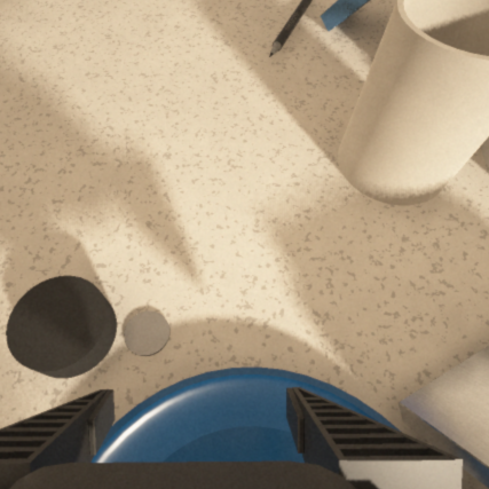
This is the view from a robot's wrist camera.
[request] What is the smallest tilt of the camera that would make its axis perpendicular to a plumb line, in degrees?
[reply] 59 degrees
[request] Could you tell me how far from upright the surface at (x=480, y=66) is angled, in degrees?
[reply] 0 degrees
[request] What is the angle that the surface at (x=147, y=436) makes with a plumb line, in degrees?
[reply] 67 degrees
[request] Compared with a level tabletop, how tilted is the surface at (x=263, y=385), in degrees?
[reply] 33 degrees
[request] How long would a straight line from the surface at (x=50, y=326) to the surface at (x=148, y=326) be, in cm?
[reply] 4.8 centimetres
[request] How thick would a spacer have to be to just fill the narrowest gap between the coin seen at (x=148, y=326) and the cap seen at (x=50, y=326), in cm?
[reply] 0.5 centimetres
